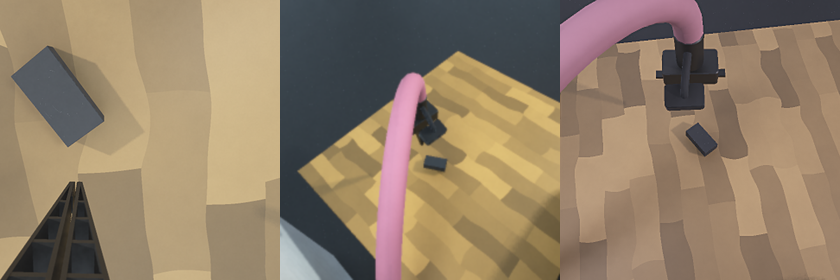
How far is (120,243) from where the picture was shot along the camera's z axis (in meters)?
0.295

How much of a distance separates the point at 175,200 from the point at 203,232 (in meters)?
0.050

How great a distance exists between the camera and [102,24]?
0.231m

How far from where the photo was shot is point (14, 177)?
25.9cm

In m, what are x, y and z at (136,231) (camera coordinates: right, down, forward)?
(-0.005, 0.099, 0.293)

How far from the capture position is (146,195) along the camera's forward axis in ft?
0.925

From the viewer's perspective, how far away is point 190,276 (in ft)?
1.039

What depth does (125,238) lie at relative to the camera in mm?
294

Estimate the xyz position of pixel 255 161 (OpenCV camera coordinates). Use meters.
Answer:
(0.108, 0.021, 0.284)

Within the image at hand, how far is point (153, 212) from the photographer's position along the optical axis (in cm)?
28.8

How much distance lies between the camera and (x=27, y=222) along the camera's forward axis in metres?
0.275

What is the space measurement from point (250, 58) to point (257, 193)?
131 millimetres

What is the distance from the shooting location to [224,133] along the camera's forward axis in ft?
0.893

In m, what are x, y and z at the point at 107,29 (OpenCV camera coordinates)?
(-0.029, -0.096, 0.232)
